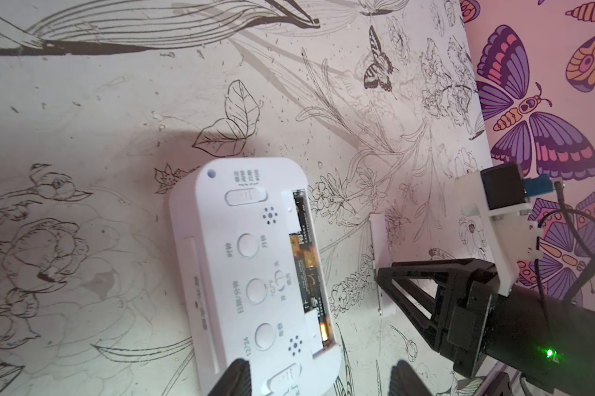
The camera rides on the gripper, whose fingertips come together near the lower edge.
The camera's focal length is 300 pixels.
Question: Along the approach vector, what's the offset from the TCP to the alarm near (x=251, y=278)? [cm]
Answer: 6.4

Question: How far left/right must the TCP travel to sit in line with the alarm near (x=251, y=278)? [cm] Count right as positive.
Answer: -3.8

